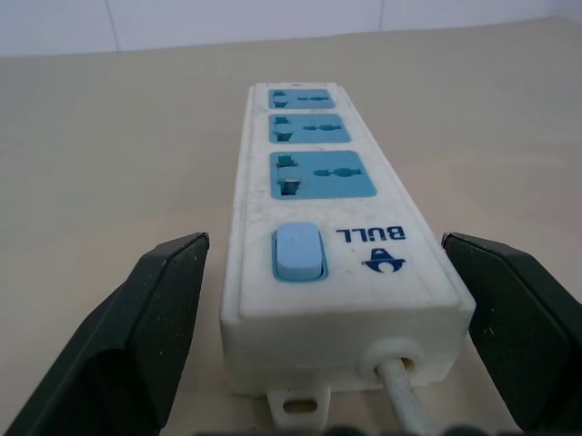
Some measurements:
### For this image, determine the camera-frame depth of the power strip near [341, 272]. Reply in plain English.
The power strip near [341, 272] is at a depth of 0.081 meters.

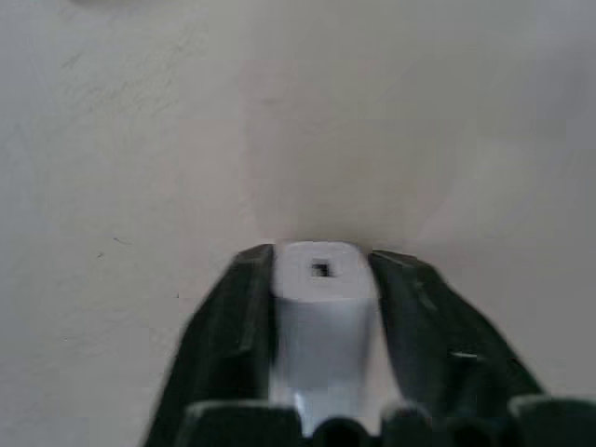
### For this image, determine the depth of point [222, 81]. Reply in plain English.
Point [222, 81] is at a depth of 0.094 meters.

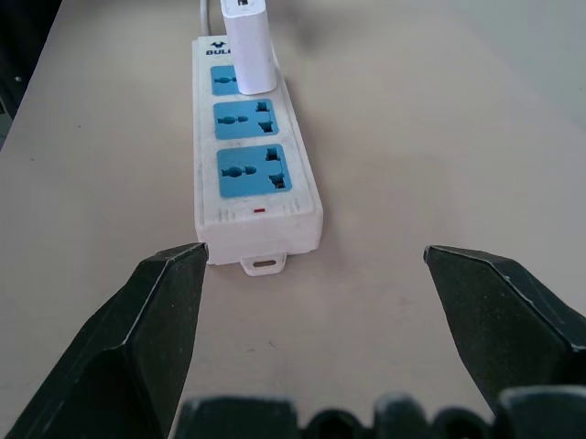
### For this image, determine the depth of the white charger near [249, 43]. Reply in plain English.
The white charger near [249, 43] is at a depth of 0.196 meters.

